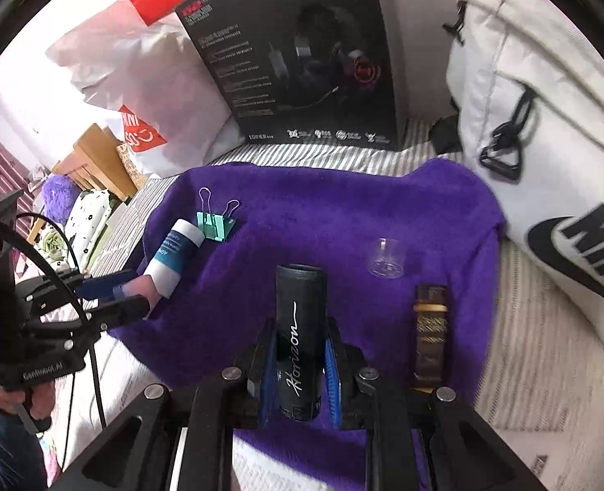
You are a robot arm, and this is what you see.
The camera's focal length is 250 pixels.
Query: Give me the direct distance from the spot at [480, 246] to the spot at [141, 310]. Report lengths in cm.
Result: 23.9
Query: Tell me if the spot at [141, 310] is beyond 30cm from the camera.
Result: no
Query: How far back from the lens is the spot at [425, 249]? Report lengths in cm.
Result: 17.7
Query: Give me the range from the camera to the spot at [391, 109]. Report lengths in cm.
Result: 21.4
